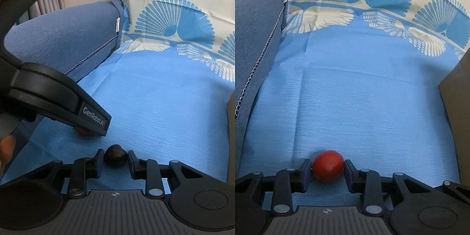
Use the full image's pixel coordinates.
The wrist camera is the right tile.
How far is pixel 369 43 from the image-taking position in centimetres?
30.0

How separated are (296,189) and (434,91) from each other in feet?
0.99

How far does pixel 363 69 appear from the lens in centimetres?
25.9

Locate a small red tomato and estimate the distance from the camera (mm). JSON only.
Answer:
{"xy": [327, 165], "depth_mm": 139}

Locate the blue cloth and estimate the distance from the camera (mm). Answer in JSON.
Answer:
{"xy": [364, 100], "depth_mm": 229}

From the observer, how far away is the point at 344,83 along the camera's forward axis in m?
0.23

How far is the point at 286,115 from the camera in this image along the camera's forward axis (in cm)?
19.1

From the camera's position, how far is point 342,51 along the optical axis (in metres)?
0.27

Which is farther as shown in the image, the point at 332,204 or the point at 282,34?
the point at 282,34

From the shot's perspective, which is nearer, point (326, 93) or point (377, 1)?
point (326, 93)

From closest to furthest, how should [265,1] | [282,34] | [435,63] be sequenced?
[265,1], [282,34], [435,63]

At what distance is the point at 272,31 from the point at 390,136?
25.7 cm

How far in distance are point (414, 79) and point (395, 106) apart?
0.292 feet

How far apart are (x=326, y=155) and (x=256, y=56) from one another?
0.16 meters

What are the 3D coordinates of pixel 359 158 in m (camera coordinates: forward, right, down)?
(0.186, 0.010, 0.049)

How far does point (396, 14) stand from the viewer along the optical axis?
14.58 inches

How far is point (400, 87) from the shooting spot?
0.861 ft

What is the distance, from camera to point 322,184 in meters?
0.16

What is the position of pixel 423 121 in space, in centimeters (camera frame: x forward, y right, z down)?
(24.3, 12.0, 0.5)
